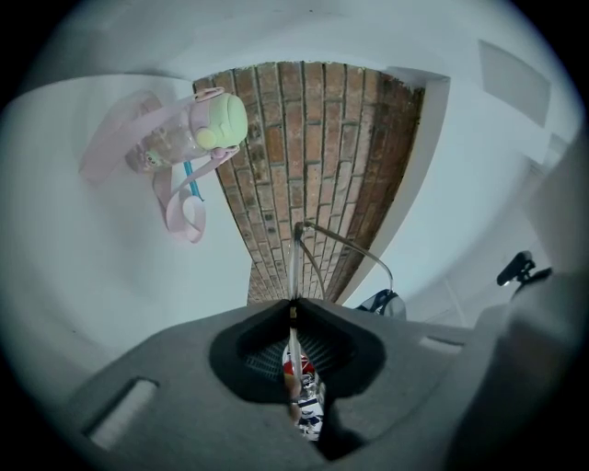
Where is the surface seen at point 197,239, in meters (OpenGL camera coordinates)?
(-0.214, -0.012, -0.272)

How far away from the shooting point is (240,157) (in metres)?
0.397

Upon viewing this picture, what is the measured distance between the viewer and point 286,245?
2.390ft

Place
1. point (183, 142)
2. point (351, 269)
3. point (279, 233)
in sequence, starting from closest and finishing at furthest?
point (183, 142), point (279, 233), point (351, 269)

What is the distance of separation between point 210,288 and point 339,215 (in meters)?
0.585

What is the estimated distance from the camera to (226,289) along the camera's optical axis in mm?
454

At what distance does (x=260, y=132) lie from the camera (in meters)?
0.353

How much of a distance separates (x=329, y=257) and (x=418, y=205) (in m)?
0.586

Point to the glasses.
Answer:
(298, 231)

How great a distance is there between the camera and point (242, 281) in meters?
0.607

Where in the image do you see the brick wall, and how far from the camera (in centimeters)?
(312, 156), 42.2 centimeters

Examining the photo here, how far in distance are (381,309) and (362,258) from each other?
0.918m

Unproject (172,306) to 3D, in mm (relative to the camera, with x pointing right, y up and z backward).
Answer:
(-243, -146, -208)

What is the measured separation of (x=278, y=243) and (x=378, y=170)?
0.564 metres

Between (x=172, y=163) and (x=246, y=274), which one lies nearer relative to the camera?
(x=172, y=163)

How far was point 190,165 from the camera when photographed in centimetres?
27.0

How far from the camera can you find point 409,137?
0.370m

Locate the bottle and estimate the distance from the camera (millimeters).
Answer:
[190,133], 121 millimeters

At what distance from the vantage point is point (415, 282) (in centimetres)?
103.7

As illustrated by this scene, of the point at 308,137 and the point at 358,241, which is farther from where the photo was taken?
the point at 358,241
